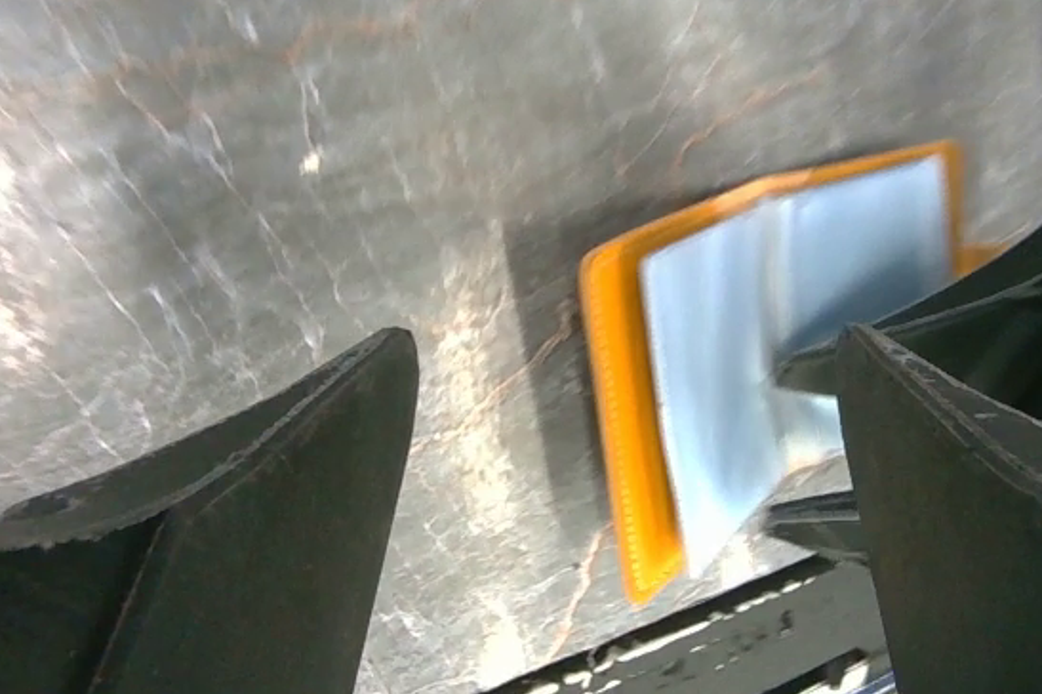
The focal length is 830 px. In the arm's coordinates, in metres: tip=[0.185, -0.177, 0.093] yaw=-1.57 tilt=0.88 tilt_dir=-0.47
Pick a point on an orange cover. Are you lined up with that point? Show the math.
Orange cover: pixel (612, 294)
Going straight down, the gripper lands at: (476, 281)
Error right in the image ≈ 0.034 m
Error up in the image ≈ -0.004 m
Image right, in the arm's axes = (cos(yaw), sin(yaw)) = (cos(-1.57), sin(-1.57)) = (0.001, -1.000)
Image up, in the arm's axes = (-sin(yaw), cos(yaw)) = (1.000, 0.001)
Move = error right · image right + error up · image up = 0.034 · (0.001, -1.000) + (-0.004) · (1.000, 0.001) = (-0.004, -0.034) m
New position = tip + move = (0.185, -0.177) + (-0.004, -0.034) = (0.181, -0.211) m
Distance to move = √((-0.004)² + (-0.034)²) = 0.034 m
Lined up (within 0.02 m)? 0.034 ≥ 0.02, so no
